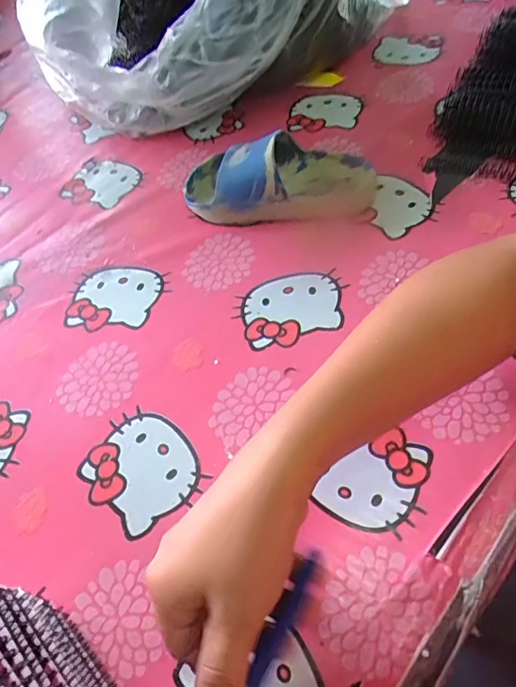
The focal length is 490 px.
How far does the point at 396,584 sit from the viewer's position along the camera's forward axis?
28.6 cm

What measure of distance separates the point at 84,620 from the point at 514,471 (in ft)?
0.924

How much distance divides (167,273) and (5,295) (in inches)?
6.08

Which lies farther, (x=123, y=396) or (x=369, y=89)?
(x=369, y=89)

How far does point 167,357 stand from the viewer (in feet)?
1.316

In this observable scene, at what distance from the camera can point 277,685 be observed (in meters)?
0.267

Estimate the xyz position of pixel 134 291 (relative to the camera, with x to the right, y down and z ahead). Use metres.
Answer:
(-0.112, -0.047, 0.445)

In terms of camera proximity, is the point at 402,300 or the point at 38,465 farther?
the point at 38,465

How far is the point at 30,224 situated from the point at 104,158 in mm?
117

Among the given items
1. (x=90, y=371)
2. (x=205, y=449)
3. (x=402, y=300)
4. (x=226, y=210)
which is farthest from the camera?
(x=226, y=210)

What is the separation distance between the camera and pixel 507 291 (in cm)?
27.2

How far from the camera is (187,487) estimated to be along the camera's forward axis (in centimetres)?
33.7

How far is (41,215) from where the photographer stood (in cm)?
52.0

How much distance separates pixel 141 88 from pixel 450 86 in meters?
0.335

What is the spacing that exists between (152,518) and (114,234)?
28.1cm

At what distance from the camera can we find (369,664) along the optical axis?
26.8 centimetres

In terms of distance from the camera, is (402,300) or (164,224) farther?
(164,224)

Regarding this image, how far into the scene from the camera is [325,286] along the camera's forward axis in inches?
16.37

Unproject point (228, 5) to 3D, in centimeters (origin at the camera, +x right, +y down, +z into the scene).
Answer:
(-2.8, -32.0, 46.7)

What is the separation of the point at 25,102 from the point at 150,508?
1.954ft

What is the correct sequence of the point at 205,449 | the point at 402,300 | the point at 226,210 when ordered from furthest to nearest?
1. the point at 226,210
2. the point at 205,449
3. the point at 402,300

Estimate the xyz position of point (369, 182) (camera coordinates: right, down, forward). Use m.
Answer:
(0.103, -0.148, 0.455)

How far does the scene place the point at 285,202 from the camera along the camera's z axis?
1.463 feet
